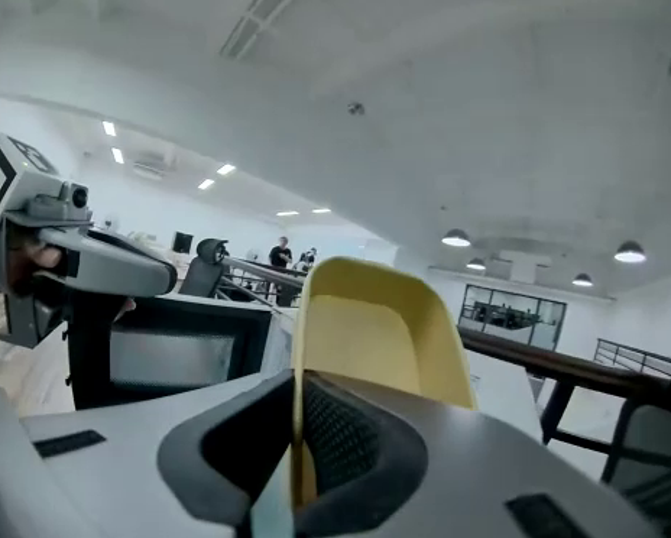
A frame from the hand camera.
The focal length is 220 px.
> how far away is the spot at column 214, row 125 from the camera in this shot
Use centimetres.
I'd say 207 centimetres.
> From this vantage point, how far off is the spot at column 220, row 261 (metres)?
About 1.18 metres.
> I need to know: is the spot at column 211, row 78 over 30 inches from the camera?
Yes.
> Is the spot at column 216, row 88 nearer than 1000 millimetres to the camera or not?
No.
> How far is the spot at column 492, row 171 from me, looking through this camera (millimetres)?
The camera is 3224 millimetres from the spot at column 492, row 171.
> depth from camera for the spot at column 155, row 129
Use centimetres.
It's about 164 centimetres away.
